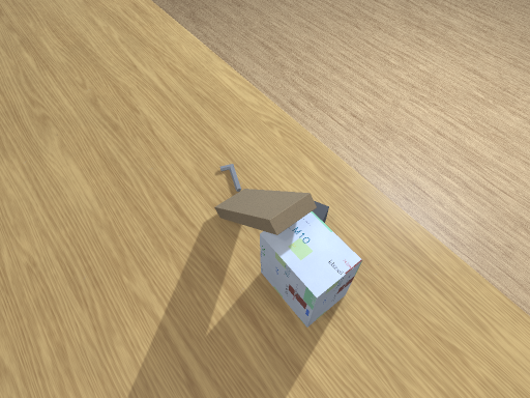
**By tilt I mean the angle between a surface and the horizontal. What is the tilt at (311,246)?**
About 0 deg

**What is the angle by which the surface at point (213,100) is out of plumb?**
About 90 deg

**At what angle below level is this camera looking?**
About 55 deg

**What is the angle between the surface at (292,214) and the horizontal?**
About 45 deg

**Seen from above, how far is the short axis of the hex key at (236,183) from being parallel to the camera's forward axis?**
About 73 deg

